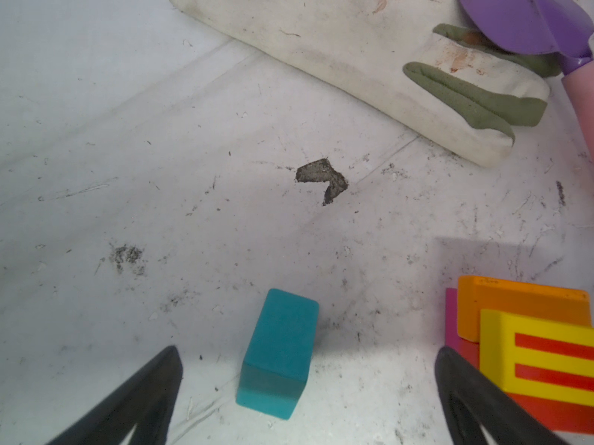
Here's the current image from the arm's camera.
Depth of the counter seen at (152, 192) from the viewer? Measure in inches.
roughly 6.2 in
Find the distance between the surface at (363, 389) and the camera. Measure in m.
roughly 0.137 m
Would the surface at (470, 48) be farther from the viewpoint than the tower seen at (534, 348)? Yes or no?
yes
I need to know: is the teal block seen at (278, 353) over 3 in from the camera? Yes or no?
yes
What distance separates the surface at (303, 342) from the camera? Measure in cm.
roughly 12.6 cm
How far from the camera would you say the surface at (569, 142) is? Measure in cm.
roughly 16.0 cm
